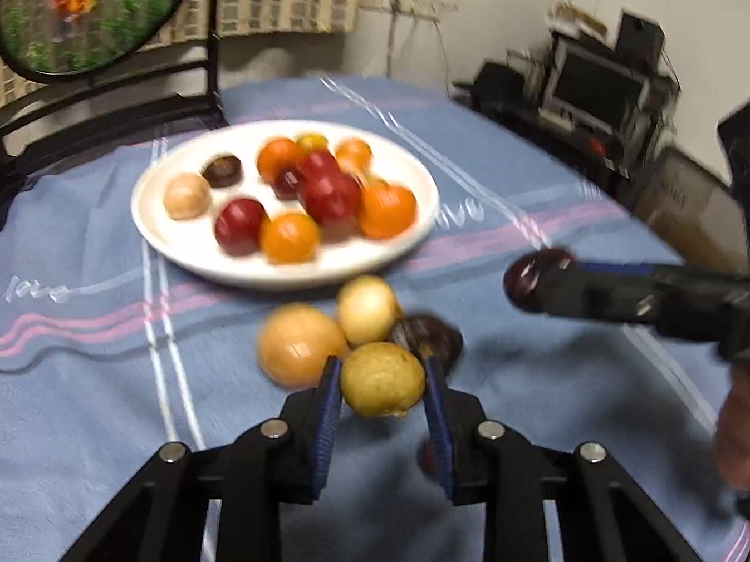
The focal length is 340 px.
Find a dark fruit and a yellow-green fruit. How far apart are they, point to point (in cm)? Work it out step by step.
Dark fruit: at (436, 339), depth ~ 16.6 cm
Yellow-green fruit: at (381, 378), depth ~ 10.6 cm
Gap in the image plane ~ 2.8 cm
Depth gap = 16.6 - 10.6 = 6.0 cm
Straight-line distance = sqrt(gap in the image plane**2 + depth gap**2) = sqrt(2.8**2 + 6.0**2) = 6.6 cm
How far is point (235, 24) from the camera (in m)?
0.70
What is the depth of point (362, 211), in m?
0.24
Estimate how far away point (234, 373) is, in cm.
16.6
